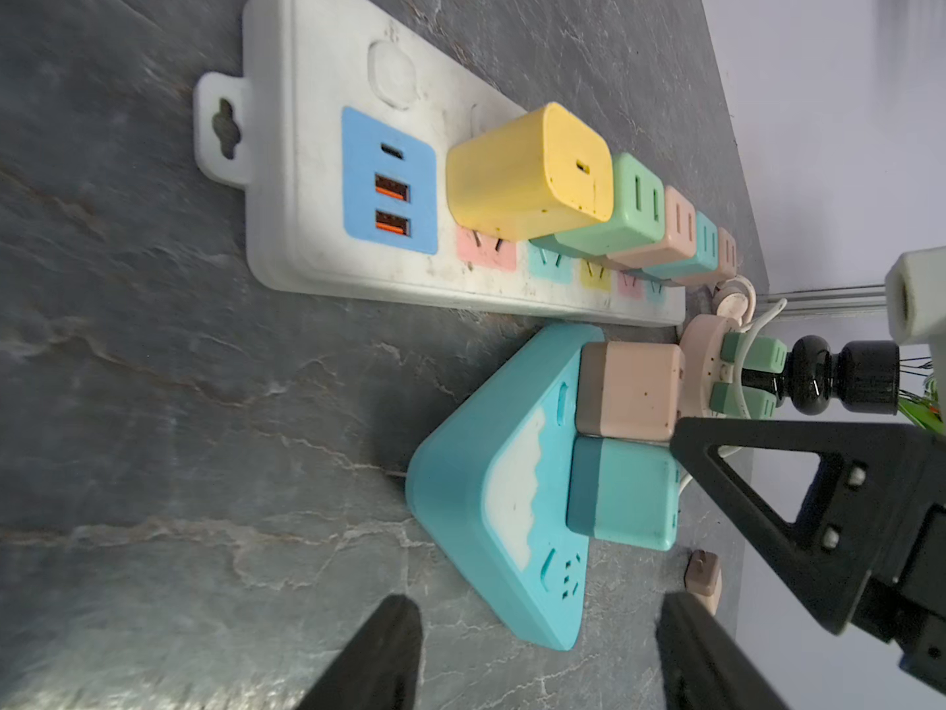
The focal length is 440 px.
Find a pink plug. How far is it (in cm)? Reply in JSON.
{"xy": [630, 389], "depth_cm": 19.4}
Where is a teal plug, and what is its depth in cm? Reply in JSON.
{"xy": [623, 492], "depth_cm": 19.0}
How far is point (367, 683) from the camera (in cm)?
7.4
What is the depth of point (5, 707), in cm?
9.4
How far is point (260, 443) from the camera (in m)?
0.132
